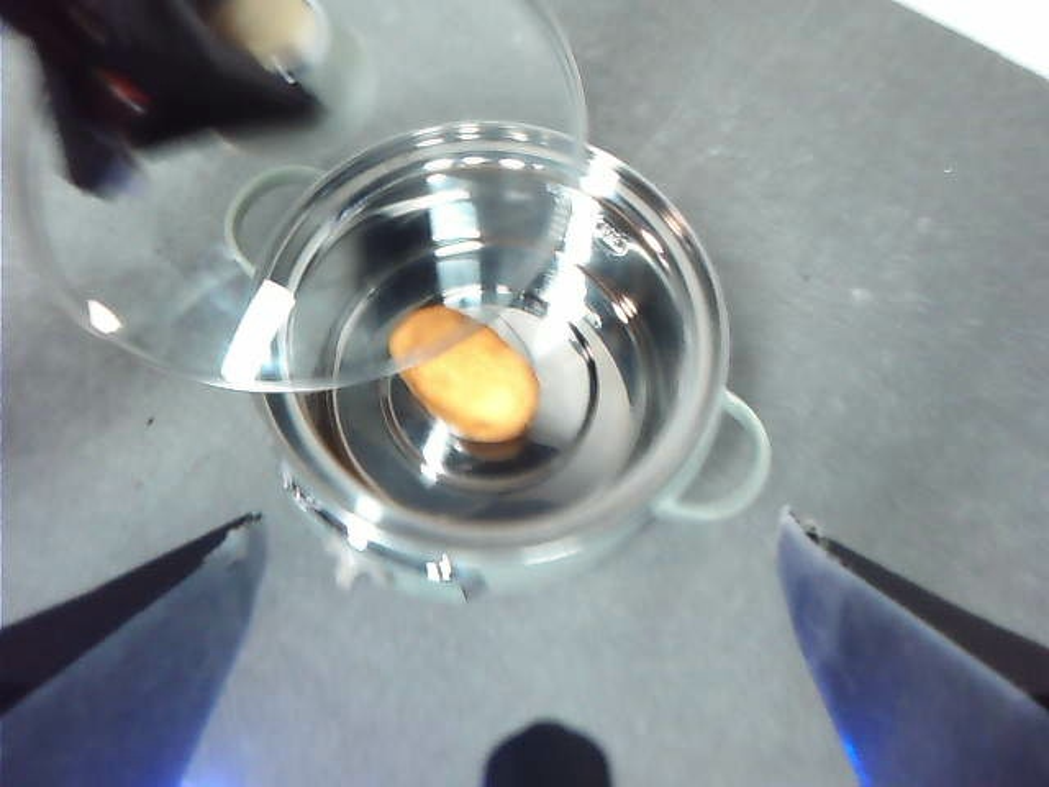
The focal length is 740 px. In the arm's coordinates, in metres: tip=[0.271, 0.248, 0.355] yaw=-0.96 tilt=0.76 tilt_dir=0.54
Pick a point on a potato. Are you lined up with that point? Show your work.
Potato: pixel (467, 374)
Where the gripper would land if lowered straight down: (488, 645)
Gap right in the image ≈ -0.019 m
Gap up in the image ≈ 0.128 m
Image right, in the arm's axes = (cos(yaw), sin(yaw)) = (cos(-0.96), sin(-0.96)) = (0.574, -0.819)
Image up, in the arm's axes = (-sin(yaw), cos(yaw)) = (0.819, 0.574)
Move = gap right × image right + gap up × image up = -0.019 × (0.574, -0.819) + 0.128 × (0.819, 0.574) = (0.094, 0.089) m
Goal = tip + move = (0.271, 0.248) + (0.094, 0.089) = (0.365, 0.337) m
Distance to move = √(0.094² + 0.089²) = 0.129 m
Lined up (within 0.02 m)? 0.129 ≥ 0.02, so no
